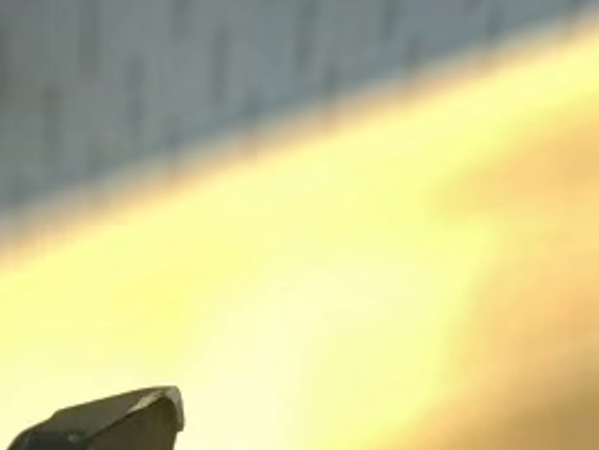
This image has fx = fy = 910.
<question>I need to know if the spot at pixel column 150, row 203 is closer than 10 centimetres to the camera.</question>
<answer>no</answer>
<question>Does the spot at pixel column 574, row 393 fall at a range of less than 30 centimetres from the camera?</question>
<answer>yes</answer>
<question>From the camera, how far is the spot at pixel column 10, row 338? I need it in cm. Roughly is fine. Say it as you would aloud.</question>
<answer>twenty-seven centimetres</answer>
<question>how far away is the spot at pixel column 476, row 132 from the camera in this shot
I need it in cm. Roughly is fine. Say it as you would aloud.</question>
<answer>twenty-five centimetres</answer>
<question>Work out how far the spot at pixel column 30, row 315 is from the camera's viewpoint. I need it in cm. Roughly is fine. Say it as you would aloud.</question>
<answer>twenty-seven centimetres</answer>
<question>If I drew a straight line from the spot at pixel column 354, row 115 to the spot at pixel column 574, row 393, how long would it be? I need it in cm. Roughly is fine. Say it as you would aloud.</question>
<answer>eleven centimetres</answer>
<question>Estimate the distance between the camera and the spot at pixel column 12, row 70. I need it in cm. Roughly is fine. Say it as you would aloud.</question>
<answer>twenty-six centimetres</answer>
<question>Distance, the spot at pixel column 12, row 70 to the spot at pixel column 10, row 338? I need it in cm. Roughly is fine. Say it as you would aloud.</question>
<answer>seven centimetres</answer>
